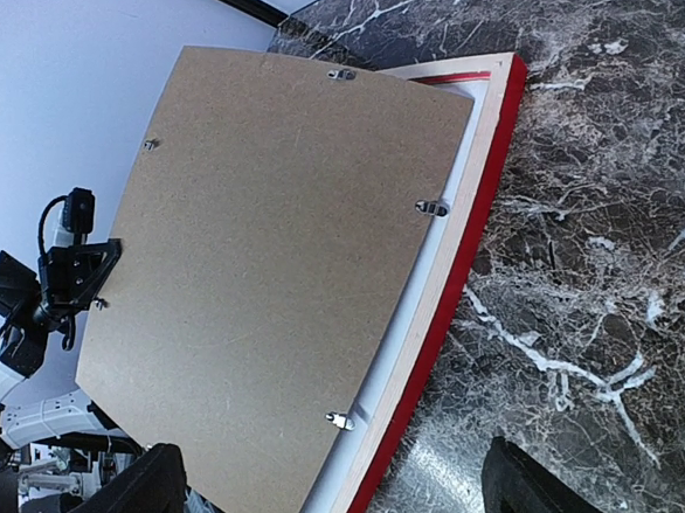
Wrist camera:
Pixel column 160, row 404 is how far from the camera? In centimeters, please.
32.5 cm.
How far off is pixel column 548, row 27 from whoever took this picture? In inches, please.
That's 9.2 in.
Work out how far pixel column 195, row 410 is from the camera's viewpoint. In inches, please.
Its depth is about 12.2 in.
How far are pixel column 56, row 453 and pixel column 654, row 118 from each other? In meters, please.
Roughly 1.631 m.
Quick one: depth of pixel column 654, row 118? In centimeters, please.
Depth: 16.9 cm.
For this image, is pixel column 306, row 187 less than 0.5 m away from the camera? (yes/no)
yes
